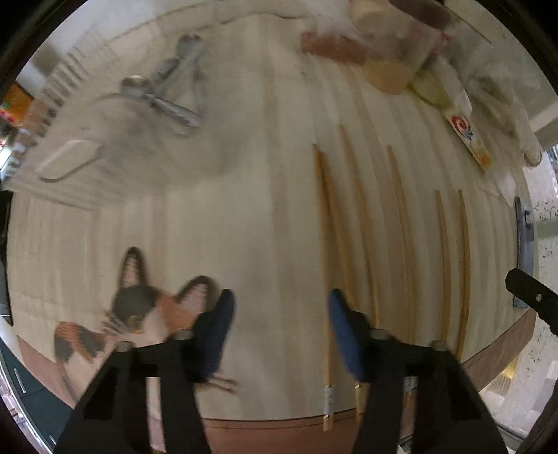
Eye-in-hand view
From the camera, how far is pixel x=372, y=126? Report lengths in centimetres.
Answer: 15.5
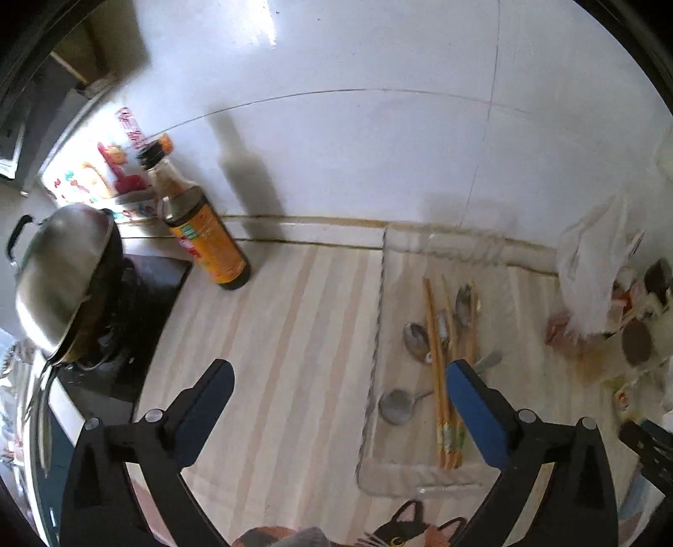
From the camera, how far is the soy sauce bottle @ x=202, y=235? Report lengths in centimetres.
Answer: 26.6
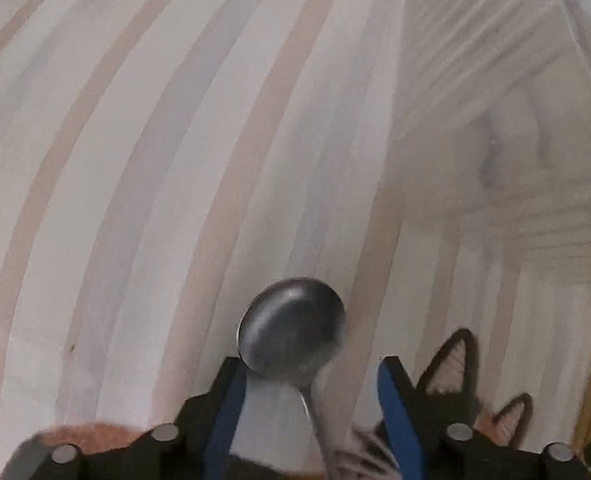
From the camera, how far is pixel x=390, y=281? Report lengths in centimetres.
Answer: 16.1
